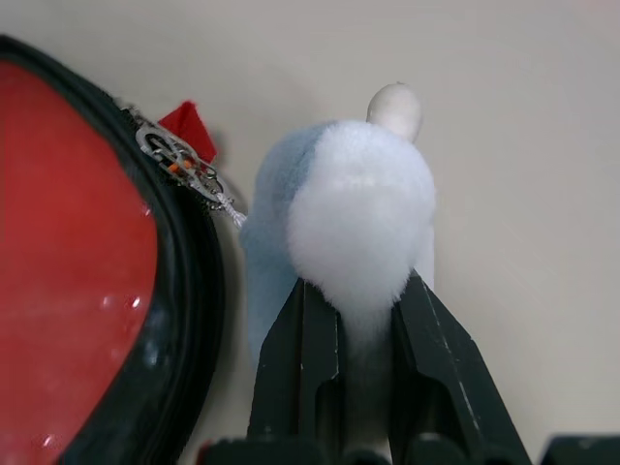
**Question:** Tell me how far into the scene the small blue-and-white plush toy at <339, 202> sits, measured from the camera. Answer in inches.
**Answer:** 2.7

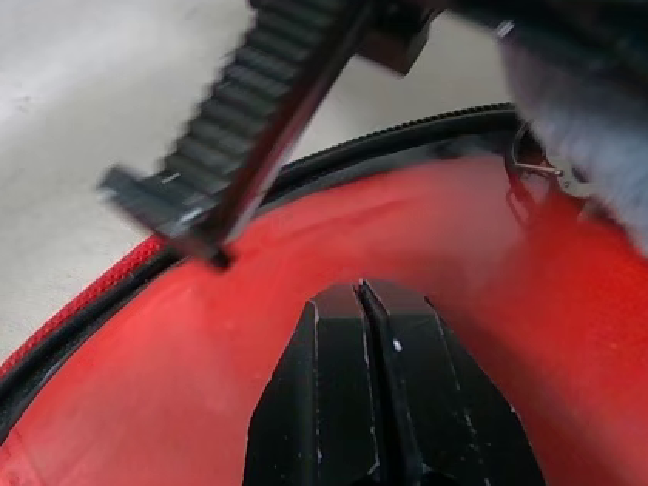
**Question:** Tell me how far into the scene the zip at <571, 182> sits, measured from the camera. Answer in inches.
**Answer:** 4.1

